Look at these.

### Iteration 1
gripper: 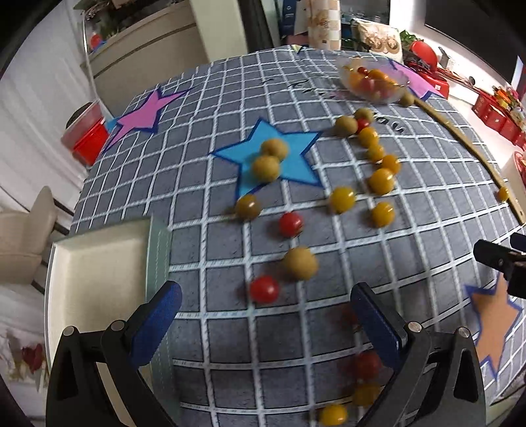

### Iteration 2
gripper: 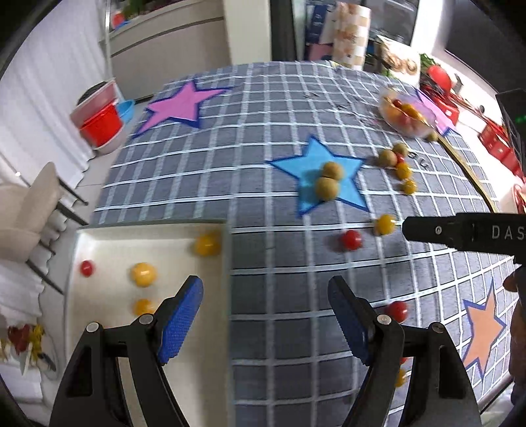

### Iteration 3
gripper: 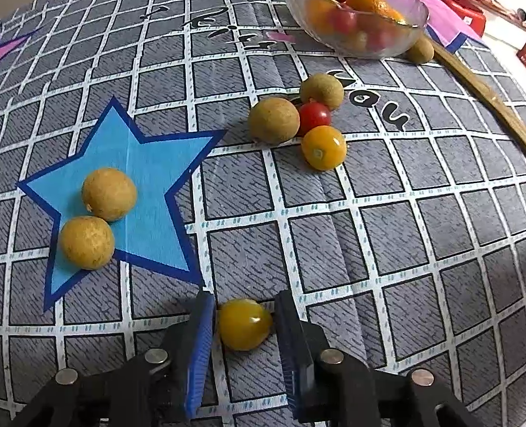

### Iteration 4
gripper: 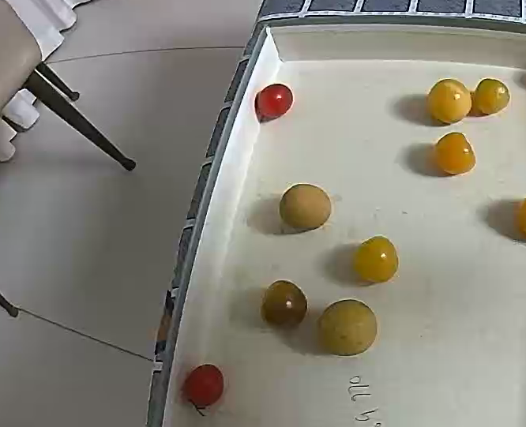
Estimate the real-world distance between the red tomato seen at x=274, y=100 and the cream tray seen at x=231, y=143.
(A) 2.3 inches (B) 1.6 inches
(B) 1.6 inches
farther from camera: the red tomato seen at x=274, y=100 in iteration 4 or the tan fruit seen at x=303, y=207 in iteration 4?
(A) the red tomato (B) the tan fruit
(A) the red tomato
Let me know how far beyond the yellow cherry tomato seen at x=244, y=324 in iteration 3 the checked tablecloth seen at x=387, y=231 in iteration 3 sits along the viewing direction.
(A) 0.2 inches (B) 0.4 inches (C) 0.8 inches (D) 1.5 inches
(D) 1.5 inches
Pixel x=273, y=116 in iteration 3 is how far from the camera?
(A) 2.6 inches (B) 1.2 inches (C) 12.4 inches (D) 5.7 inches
(D) 5.7 inches
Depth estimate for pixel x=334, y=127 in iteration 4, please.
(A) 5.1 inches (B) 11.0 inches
(B) 11.0 inches
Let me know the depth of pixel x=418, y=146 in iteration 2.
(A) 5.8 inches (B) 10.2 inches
(B) 10.2 inches
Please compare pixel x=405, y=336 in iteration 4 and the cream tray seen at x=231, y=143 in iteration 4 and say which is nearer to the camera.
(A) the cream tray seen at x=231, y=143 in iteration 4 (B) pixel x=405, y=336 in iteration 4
(B) pixel x=405, y=336 in iteration 4
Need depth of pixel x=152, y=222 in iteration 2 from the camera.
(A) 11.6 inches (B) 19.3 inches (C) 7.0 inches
(C) 7.0 inches
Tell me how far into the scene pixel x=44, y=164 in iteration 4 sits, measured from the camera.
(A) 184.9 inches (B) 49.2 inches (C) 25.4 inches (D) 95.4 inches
(B) 49.2 inches
